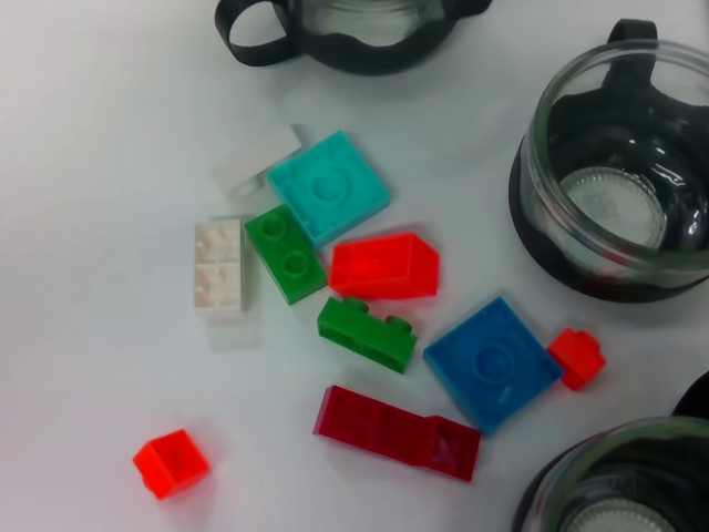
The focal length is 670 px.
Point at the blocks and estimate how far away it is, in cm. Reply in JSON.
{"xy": [377, 331], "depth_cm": 21.2}
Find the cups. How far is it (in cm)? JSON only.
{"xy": [615, 178], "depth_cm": 24.2}
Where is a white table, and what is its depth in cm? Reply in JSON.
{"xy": [89, 133], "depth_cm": 25.2}
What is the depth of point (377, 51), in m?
0.24
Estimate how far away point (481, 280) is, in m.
0.23
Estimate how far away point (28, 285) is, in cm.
23.0
